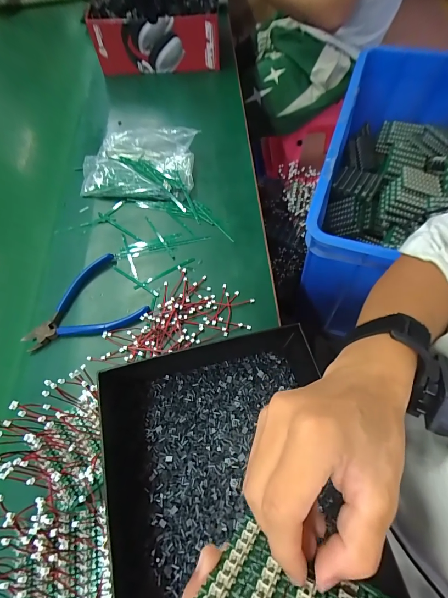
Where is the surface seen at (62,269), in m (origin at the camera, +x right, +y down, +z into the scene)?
(-0.221, -0.040, 0.432)

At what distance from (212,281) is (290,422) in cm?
26.5

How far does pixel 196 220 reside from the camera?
0.46 m

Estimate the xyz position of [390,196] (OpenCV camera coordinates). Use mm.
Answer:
(343, -212, 653)

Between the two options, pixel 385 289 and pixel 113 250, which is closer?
pixel 385 289

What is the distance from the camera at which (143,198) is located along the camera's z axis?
0.48 metres

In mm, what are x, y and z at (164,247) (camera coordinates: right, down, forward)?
(-83, -71, 437)

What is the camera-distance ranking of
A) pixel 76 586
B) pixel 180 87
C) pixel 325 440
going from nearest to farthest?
pixel 325 440 → pixel 76 586 → pixel 180 87

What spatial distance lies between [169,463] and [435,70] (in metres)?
0.96

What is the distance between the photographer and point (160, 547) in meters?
0.24

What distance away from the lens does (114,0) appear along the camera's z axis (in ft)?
1.91

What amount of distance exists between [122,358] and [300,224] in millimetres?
548

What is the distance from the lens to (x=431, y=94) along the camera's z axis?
2.453 ft

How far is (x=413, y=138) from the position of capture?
777 millimetres

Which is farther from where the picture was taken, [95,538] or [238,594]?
[95,538]

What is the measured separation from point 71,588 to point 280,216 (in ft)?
2.27

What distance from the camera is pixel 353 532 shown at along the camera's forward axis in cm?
15.4

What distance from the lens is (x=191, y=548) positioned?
0.24 metres

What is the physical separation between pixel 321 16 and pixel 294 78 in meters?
0.16

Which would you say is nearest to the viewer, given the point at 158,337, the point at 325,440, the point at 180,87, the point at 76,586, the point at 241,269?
the point at 325,440

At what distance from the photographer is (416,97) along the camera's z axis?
0.76 metres

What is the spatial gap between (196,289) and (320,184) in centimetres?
28.8

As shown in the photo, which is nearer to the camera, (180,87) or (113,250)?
(113,250)
